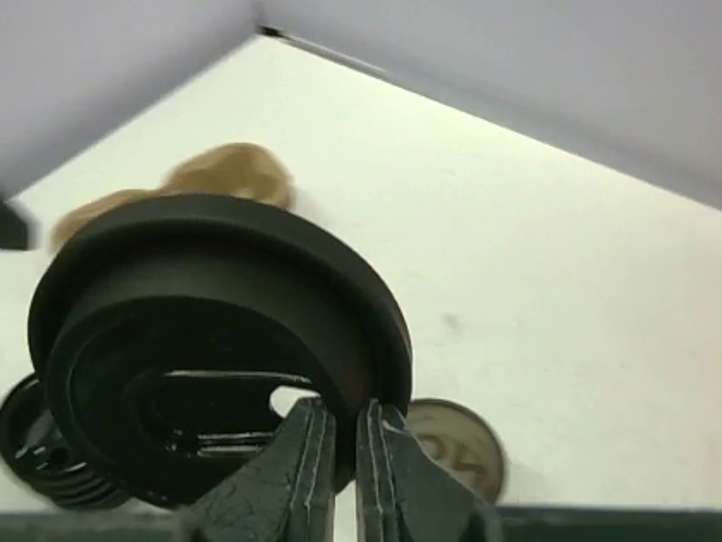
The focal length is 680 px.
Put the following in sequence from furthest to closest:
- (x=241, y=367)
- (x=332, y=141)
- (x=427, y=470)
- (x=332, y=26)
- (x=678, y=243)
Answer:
(x=332, y=26), (x=332, y=141), (x=678, y=243), (x=241, y=367), (x=427, y=470)

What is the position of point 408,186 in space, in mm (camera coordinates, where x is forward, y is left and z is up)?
(685, -47, 84)

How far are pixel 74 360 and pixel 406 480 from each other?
0.077 metres

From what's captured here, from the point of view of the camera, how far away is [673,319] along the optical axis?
0.554 meters

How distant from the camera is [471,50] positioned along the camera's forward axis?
2.452 ft

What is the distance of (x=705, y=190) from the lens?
65.8 centimetres

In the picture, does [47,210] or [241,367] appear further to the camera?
[47,210]

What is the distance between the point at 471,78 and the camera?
771mm

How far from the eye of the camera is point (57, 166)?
2.599ft

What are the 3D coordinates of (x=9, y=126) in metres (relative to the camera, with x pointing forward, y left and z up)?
(0.741, 0.388, 0.159)

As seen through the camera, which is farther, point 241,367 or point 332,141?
point 332,141

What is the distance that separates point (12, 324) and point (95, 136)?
0.303m

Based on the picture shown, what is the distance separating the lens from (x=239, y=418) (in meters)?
0.148

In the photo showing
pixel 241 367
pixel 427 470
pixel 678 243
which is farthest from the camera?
pixel 678 243

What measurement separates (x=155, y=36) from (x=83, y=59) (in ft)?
0.331

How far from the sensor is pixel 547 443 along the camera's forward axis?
0.489 m

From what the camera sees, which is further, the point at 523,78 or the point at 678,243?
the point at 523,78

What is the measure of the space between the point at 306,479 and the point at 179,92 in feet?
2.634

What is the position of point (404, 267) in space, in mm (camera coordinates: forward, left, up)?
(613, -39, 3)

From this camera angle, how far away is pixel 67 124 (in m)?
0.795

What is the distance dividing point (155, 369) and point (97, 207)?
517mm

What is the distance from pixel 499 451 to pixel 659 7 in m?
0.421

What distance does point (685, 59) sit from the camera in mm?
600
